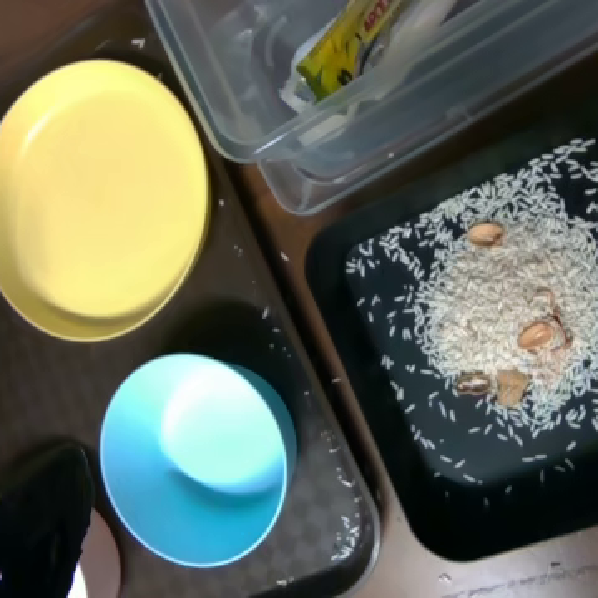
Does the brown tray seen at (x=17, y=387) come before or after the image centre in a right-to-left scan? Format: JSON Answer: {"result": "after"}
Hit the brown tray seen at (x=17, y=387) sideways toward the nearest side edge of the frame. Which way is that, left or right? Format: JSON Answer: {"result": "left"}
